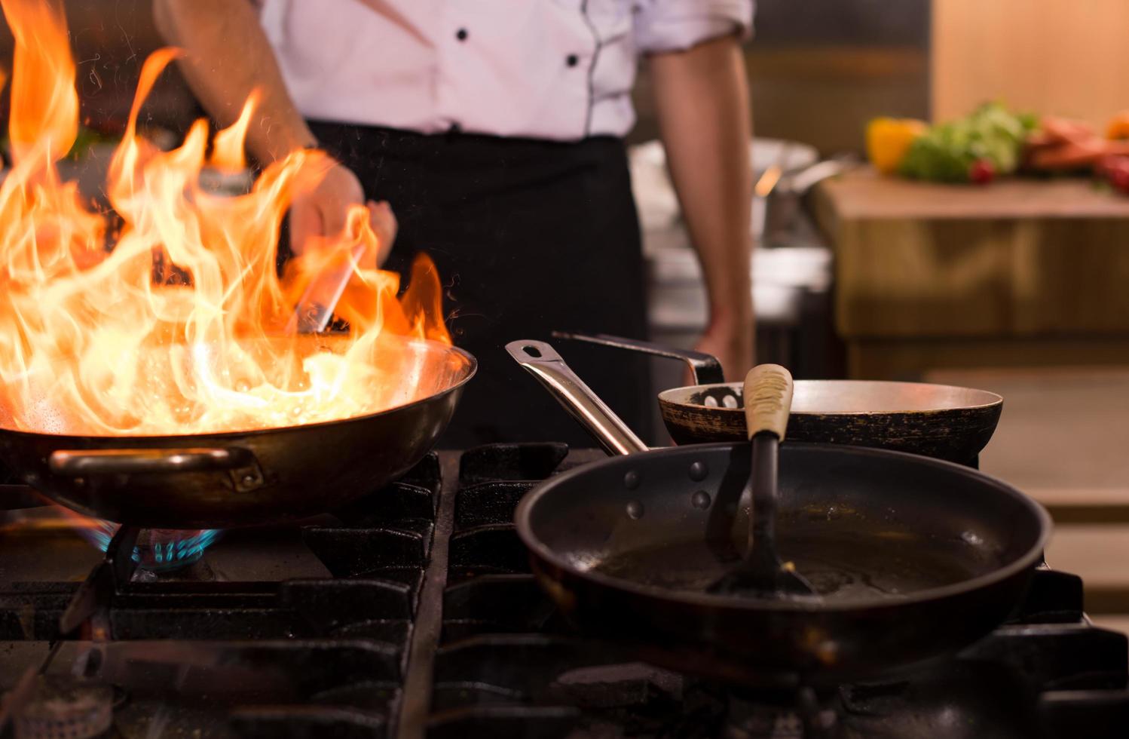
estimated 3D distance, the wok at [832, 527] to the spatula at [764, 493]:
94mm
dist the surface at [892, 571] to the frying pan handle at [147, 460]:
430mm
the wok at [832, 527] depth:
1003mm
